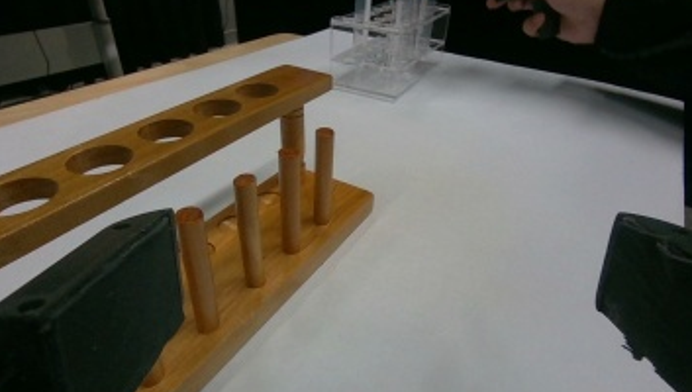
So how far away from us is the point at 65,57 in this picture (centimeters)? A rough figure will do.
About 160 cm.

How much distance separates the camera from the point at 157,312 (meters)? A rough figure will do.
About 0.08 m.

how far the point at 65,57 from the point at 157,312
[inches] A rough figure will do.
About 75 in.

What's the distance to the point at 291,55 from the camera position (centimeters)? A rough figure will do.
About 57 cm.

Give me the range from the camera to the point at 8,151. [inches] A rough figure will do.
About 13 in.

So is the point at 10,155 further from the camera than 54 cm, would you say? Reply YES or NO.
NO.

